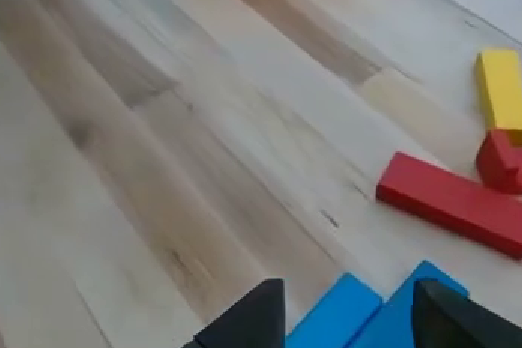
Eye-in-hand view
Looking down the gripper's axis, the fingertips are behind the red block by 165 mm.
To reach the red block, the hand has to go right.
